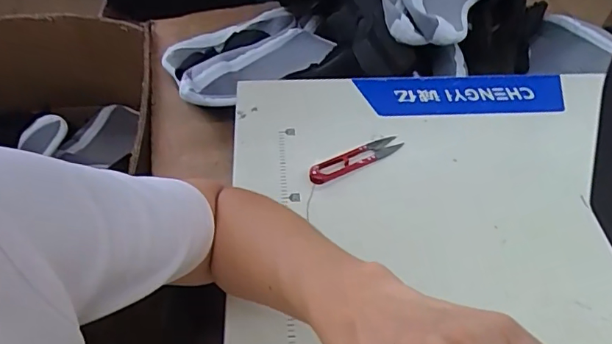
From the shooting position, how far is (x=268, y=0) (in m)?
1.030

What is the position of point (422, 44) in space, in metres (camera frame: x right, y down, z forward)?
(0.166, -0.182, 0.724)

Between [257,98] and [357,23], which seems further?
[357,23]

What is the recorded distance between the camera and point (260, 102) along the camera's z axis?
0.611 meters

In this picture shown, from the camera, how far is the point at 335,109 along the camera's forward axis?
1.978ft

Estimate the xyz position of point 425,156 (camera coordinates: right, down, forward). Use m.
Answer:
(0.132, -0.018, 0.562)

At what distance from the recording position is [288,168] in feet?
1.777

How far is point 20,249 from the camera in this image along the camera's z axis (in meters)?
0.233

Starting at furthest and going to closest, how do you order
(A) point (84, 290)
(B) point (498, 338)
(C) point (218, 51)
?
(C) point (218, 51) → (A) point (84, 290) → (B) point (498, 338)

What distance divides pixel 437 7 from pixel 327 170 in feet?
1.280

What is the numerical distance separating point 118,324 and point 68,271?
482 mm

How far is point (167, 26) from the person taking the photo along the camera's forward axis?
3.282 ft

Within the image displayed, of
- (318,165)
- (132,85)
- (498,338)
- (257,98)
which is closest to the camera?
(498,338)

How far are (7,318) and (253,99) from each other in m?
0.410

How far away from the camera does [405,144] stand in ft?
1.882

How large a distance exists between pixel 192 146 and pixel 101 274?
1.721 feet

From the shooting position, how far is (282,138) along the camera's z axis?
575 mm

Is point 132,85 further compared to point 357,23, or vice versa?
point 132,85

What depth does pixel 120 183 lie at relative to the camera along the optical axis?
0.314 meters

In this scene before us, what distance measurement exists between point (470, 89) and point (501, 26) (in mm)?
248

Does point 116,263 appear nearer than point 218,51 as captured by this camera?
Yes

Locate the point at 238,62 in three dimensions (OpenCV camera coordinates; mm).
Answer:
(-108, -175, 812)

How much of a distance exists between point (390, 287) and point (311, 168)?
0.307 m
